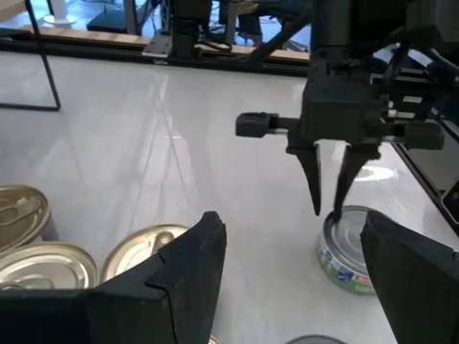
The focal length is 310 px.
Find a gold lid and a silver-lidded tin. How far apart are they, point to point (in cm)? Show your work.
Gold lid: pixel (3, 213), depth ≈ 25.3 cm
Silver-lidded tin: pixel (338, 247), depth ≈ 28.6 cm
Offset in the image plane ≈ 28.7 cm
Depth offset = 28.6 - 25.3 = 3.3 cm
Distance = sqrt(offset in the image plane^2 + depth offset^2) = sqrt(28.7^2 + 3.3^2) = 28.9 cm
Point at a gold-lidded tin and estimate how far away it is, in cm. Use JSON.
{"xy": [45, 266], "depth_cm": 22.0}
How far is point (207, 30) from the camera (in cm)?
66.3
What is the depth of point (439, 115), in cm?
270.9
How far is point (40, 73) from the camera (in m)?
0.548
